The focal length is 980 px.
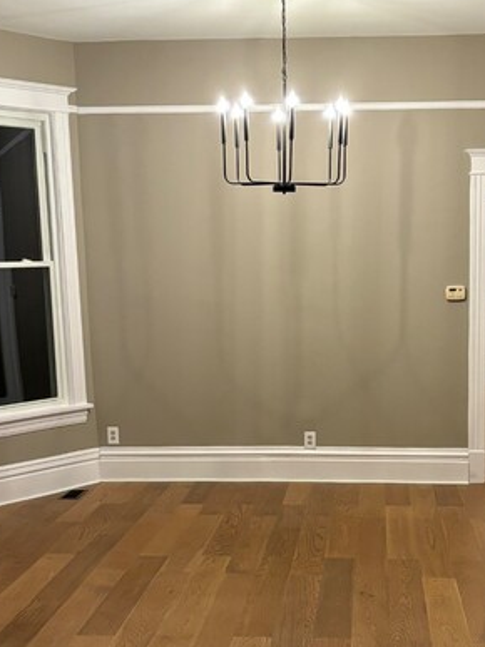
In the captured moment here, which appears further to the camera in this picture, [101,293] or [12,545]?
[101,293]

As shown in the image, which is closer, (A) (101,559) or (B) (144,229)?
(A) (101,559)

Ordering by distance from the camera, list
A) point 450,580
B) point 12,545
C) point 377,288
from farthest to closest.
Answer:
1. point 377,288
2. point 12,545
3. point 450,580

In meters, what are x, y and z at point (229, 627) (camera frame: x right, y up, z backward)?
(-0.05, -1.26, -3.97)

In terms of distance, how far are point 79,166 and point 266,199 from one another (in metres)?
1.23

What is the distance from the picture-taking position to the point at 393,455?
6375 millimetres

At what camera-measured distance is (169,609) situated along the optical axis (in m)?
4.22

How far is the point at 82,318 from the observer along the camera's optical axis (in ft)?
21.4

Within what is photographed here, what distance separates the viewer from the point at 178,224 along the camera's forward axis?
21.4 ft

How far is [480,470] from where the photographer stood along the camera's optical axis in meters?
6.30

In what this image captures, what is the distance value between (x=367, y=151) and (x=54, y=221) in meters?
2.04

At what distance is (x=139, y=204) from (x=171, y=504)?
6.42 ft

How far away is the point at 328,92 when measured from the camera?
633 cm

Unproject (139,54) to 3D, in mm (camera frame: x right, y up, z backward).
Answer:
(-641, 1687, -6476)

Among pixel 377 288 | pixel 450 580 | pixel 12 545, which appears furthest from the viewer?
pixel 377 288

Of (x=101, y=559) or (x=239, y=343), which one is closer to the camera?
(x=101, y=559)

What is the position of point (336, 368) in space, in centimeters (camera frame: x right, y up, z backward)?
(62, -30, -642)

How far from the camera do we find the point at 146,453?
6631 millimetres

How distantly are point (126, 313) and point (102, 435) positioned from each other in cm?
85

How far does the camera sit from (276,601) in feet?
14.0

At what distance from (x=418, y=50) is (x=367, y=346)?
1862mm

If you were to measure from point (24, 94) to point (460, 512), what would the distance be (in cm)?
365

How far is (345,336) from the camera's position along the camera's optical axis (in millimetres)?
6392
